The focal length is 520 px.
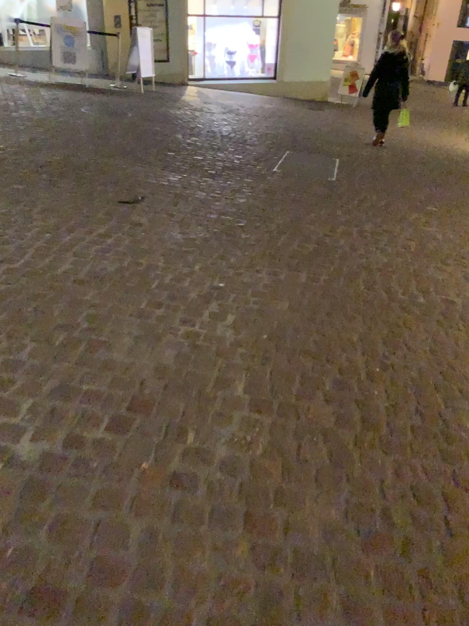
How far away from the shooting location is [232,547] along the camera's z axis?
1354mm

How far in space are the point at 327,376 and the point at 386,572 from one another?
86cm

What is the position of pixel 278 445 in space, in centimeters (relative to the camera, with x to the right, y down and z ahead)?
(15, 46, 171)

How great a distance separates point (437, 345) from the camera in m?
2.44

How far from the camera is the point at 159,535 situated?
137 cm

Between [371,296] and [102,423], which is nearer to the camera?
[102,423]

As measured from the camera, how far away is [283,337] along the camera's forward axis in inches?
92.1

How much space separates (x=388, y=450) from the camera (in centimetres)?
176

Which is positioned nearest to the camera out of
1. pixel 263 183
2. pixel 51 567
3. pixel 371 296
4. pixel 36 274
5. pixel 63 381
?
pixel 51 567

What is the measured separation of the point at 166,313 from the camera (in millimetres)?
2426

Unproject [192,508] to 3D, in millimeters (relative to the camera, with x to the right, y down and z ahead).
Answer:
(-114, 569, 1453)

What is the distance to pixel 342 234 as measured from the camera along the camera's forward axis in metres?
3.73

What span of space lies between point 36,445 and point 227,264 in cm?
166

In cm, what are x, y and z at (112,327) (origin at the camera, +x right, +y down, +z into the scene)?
(-53, 9, 226)

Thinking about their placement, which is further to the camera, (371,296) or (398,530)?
(371,296)

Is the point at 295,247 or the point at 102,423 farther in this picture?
the point at 295,247

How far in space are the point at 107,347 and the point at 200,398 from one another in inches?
19.2

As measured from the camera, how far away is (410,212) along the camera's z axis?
4453mm

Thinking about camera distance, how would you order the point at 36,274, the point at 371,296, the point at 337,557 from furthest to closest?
the point at 371,296
the point at 36,274
the point at 337,557

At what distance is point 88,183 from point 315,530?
3.50 meters

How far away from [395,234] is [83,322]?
2.55 metres

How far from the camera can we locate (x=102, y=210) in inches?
143

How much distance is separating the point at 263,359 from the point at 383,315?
82 centimetres
